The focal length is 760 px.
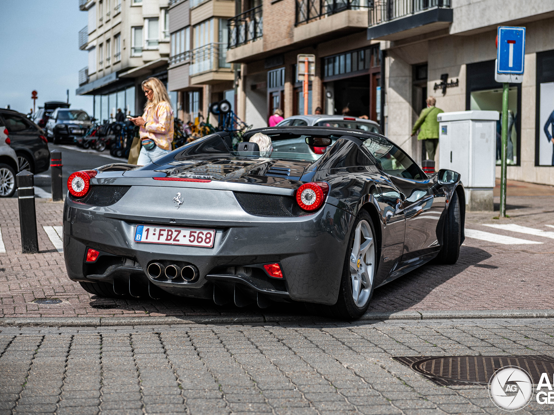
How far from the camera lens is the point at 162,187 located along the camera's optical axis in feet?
16.0

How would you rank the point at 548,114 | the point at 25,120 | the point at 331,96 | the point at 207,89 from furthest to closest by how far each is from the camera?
1. the point at 207,89
2. the point at 331,96
3. the point at 548,114
4. the point at 25,120

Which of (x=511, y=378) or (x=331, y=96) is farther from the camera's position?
(x=331, y=96)

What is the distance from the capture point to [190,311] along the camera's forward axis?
5.37m

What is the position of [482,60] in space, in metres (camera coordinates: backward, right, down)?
(-21.68, 5.86, -4.21)

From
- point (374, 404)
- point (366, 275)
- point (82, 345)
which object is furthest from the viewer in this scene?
point (366, 275)

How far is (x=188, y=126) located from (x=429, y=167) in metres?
19.0

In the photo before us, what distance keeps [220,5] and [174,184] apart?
124 feet

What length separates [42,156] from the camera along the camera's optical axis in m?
15.8

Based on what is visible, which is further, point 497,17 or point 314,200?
point 497,17

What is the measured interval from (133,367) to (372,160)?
9.01 feet

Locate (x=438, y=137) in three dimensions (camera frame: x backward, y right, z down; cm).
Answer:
(-1613, 343, -150)

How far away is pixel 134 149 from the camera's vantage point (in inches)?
415

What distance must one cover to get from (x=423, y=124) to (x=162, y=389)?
14223mm

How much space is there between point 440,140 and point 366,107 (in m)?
14.8

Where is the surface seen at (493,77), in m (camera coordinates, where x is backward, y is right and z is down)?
(-21.26, 6.06, -3.65)

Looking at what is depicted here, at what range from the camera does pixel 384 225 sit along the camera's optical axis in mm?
5519

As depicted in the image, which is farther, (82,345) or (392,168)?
(392,168)

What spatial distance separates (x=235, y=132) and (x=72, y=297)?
56.0 ft

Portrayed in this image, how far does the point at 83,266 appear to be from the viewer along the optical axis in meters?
5.12

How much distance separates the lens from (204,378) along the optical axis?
3.80 m

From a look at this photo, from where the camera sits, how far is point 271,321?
516 cm

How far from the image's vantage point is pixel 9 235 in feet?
30.6
